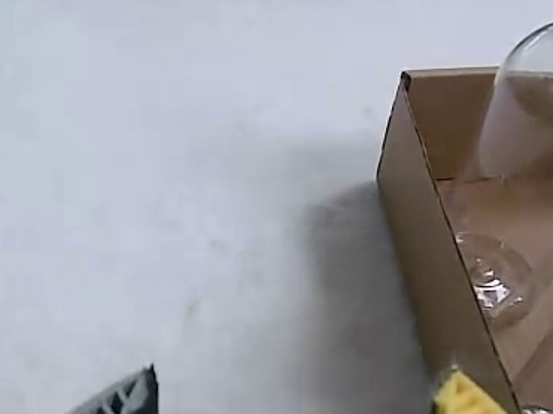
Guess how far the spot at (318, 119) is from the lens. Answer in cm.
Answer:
33.9 cm
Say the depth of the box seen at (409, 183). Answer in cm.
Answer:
26.4 cm
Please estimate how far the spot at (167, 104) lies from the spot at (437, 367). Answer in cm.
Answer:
18.6 cm
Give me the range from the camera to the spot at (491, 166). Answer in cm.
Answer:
22.1 cm
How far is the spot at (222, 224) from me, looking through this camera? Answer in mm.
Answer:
290 mm
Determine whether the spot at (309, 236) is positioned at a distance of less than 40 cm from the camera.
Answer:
yes
